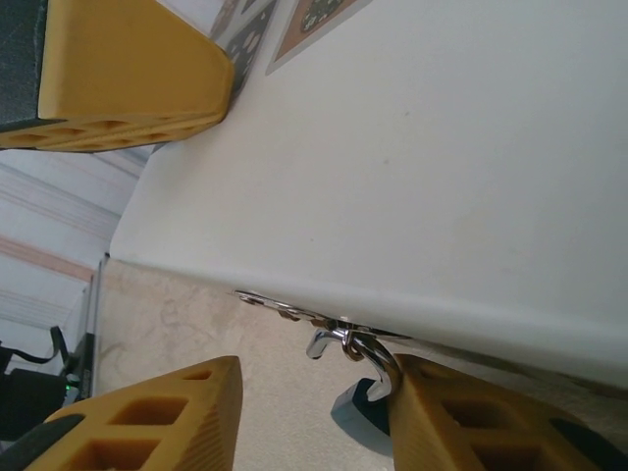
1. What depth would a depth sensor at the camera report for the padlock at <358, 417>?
9.7 centimeters
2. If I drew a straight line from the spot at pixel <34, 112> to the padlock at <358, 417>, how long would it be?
10.1 centimeters
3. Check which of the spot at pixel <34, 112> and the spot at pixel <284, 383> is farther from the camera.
the spot at pixel <284, 383>
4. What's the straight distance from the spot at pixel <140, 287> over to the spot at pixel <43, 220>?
32.9 centimeters
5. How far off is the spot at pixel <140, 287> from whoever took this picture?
40.4 centimeters
